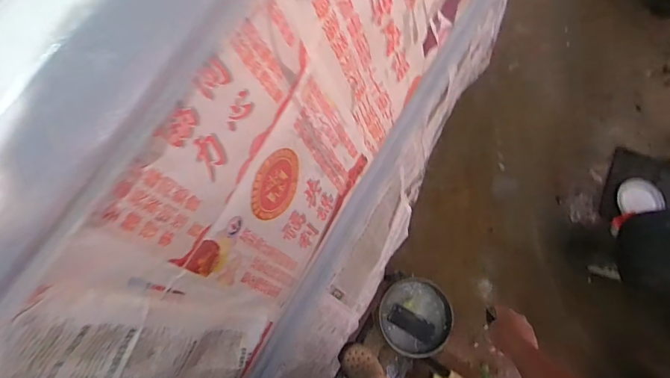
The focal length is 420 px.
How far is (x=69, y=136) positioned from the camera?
0.32 metres

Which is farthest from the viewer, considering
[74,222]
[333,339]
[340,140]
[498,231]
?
[498,231]

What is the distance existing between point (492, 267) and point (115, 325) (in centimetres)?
225.7

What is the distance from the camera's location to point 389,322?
133.2 cm

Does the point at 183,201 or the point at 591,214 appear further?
the point at 591,214

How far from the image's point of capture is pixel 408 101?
793mm

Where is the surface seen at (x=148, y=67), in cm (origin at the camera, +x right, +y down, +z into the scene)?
(-15.6, -10.1, 35.1)

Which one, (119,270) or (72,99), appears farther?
(119,270)

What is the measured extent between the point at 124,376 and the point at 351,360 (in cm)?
111.1

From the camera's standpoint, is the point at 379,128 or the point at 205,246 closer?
the point at 205,246

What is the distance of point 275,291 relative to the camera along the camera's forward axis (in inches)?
25.53

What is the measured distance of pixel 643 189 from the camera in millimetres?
2386

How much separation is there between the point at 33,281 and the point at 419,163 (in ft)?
2.72

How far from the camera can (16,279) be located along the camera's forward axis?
32.2 cm

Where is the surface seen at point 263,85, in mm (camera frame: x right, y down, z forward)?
(-78, -114, 463)

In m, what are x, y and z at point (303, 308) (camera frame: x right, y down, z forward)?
(-0.058, 0.216, 0.765)

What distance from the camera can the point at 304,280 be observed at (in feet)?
2.35

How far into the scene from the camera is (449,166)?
2.38 meters

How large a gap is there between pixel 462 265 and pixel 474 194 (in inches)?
16.72

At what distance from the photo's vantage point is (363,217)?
32.63 inches

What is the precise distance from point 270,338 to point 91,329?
0.34 metres

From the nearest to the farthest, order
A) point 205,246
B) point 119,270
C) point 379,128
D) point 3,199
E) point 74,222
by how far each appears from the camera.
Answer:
point 3,199
point 74,222
point 119,270
point 205,246
point 379,128

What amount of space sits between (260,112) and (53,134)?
0.21m
